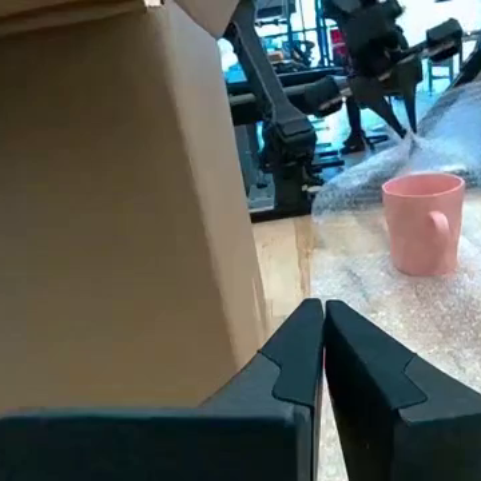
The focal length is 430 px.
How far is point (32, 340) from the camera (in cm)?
18.7
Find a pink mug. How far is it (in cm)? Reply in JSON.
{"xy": [421, 195], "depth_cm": 42.8}
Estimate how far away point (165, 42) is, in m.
0.165
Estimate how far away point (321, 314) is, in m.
0.095
